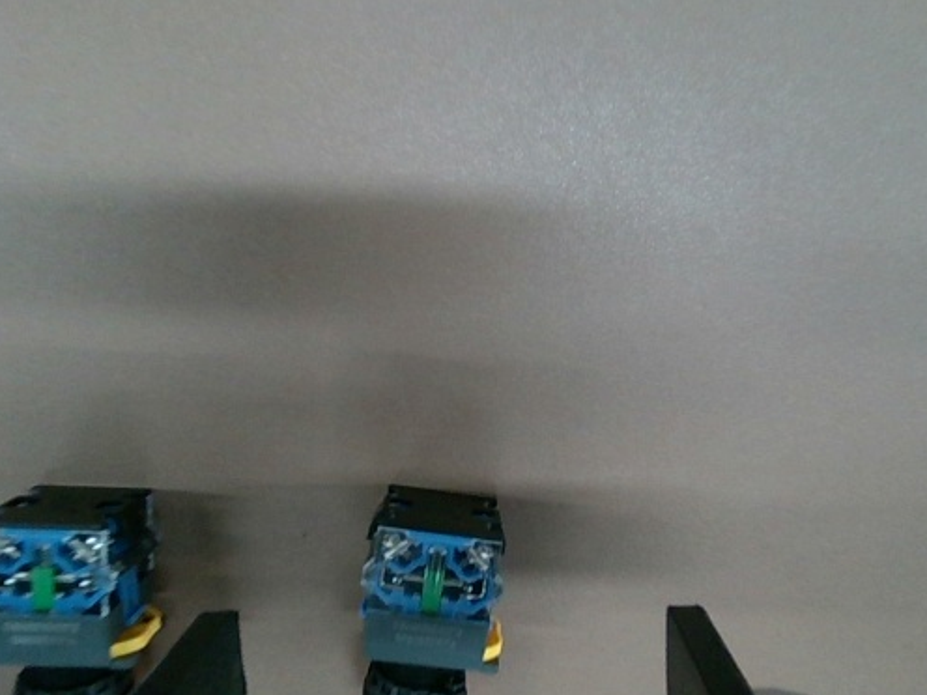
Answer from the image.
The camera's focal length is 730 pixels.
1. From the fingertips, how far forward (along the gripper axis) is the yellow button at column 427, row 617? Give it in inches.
1.1 inches.
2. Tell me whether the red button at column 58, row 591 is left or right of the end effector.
Left.
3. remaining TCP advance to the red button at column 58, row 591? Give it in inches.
0.9 inches.
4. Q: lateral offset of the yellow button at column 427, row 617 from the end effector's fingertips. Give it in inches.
Left: 0.3 inches.
